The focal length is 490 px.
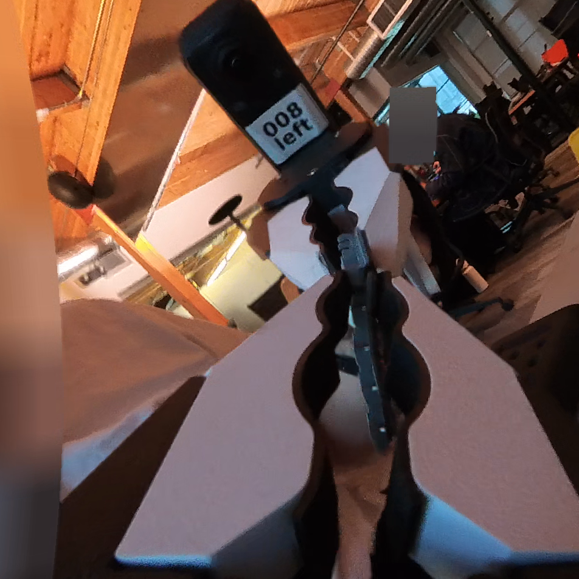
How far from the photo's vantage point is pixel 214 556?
0.064 meters

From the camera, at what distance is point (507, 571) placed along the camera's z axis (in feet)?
0.187

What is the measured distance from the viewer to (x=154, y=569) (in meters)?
0.064

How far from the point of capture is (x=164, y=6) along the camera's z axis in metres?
3.681

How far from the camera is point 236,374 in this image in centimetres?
9.7

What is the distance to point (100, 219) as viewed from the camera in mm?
5081

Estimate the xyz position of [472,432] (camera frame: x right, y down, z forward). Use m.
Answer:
(0.031, 0.024, 0.077)

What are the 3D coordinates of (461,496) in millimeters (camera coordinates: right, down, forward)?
(25, 31, 66)

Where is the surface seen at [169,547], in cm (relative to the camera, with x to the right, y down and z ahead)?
(-1.5, 3.5, 6.6)

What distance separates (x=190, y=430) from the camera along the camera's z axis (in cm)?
8.5

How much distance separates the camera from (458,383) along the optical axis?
87 millimetres

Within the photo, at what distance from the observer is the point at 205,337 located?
1.491 feet
